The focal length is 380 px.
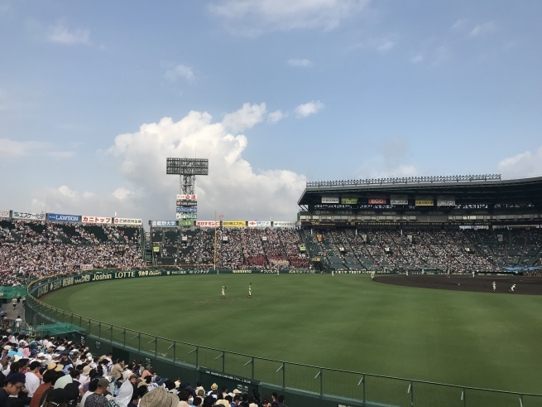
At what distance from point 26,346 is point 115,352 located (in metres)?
4.68

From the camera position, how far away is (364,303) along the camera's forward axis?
37.7m

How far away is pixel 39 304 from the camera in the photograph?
27.3 metres

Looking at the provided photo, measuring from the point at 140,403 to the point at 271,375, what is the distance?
1201 cm

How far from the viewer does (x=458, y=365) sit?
60.7ft

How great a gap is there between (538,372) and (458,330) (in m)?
8.65

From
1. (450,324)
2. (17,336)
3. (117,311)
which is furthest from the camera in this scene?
(117,311)

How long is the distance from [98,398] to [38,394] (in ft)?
5.99

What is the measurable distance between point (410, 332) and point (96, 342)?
19.5m

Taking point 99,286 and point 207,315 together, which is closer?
point 207,315

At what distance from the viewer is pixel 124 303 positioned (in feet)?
122

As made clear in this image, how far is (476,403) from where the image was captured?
42.8ft

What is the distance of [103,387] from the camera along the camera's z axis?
6.82 metres

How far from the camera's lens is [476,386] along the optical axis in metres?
15.7

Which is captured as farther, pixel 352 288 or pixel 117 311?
pixel 352 288

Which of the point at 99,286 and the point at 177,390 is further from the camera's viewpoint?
the point at 99,286

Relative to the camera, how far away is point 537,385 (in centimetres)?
1582

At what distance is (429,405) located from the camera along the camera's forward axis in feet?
44.4

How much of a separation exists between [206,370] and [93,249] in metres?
72.0

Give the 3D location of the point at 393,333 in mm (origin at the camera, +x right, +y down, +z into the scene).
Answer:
(8132, 8627, 24906)

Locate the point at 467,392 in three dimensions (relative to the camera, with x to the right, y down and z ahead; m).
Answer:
(7.54, 7.22, 14.35)

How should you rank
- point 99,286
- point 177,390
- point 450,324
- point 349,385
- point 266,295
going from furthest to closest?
point 99,286 > point 266,295 > point 450,324 > point 349,385 > point 177,390

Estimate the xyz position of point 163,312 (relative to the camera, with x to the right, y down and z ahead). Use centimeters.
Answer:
(-929, 944, 3241)
